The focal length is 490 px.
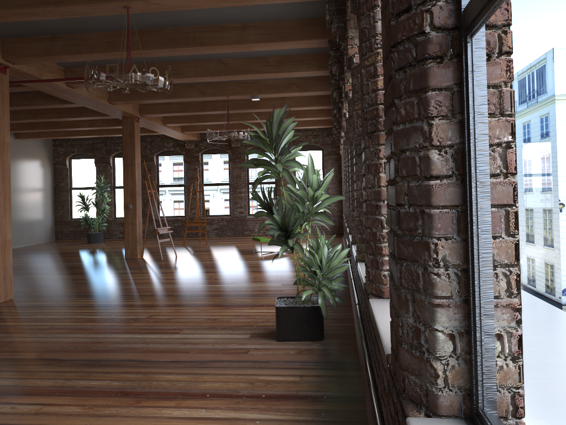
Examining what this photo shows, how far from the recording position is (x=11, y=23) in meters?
5.76

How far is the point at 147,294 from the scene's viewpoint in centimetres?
659

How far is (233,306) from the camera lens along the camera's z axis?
575cm

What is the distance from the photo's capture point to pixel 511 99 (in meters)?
0.95

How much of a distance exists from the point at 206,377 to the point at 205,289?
340cm

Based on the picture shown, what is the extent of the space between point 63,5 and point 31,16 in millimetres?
480

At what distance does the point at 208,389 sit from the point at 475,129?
2717 millimetres

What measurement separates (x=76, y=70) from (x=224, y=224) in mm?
8317

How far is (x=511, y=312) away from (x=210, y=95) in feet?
27.7

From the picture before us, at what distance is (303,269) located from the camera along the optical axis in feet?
14.5

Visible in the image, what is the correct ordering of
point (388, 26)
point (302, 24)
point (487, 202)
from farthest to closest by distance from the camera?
point (302, 24), point (388, 26), point (487, 202)

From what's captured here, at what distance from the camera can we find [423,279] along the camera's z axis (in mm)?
1313

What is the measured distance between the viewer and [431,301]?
1.29m

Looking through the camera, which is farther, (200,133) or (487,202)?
(200,133)

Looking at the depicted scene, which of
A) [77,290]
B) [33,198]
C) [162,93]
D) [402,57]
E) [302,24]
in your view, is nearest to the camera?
[402,57]

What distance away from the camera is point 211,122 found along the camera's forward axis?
472 inches

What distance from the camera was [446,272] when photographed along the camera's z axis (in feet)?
4.16

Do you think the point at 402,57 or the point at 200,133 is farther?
the point at 200,133

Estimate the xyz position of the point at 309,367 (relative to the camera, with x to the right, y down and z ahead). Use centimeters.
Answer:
(20, 132, 364)

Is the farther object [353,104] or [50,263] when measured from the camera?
[50,263]

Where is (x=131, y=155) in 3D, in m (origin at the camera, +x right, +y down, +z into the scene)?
(-3.29, -0.75, 10.66)

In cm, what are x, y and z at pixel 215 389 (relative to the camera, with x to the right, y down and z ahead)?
(-45, 133, 327)

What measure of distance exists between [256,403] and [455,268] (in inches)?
85.2
